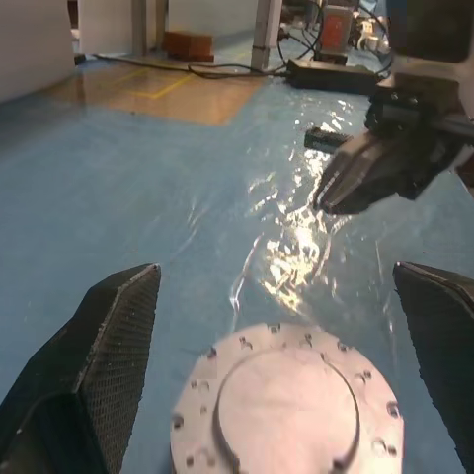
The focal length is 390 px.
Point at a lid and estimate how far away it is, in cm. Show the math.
Pixel: (282, 405)
Edges: (178, 398), (396, 398)
Size in pixels = 396 - 178 = 218 px
Real size ≈ 9.1 cm
Distance = focal length * real size / size in pixels = 390 * 9.1 / 218 = 16.3 cm
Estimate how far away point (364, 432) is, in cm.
15.1
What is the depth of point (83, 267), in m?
0.293
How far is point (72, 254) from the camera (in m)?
0.305
